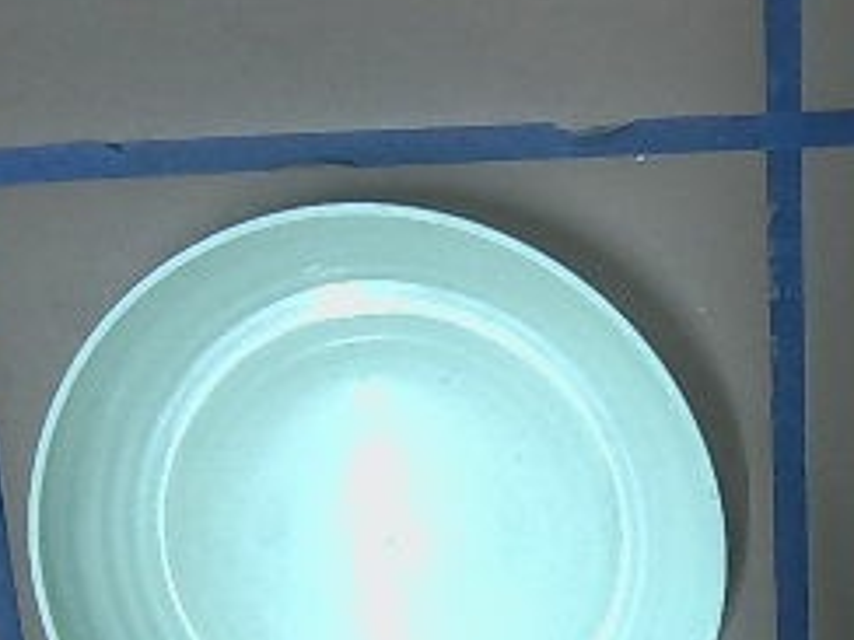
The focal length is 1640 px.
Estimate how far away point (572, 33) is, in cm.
44.9
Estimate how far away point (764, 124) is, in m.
0.45
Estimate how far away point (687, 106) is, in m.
0.45
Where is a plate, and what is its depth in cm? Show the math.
Location: (379, 526)
Edge pixels: (29, 542), (722, 542)
Span in pixels = 722 - 29 = 693 px
Actual span ≈ 19.6 cm
Distance from the camera = focal length · actual span / span in pixels = 1640 · 19.6 / 693 = 46.4 cm
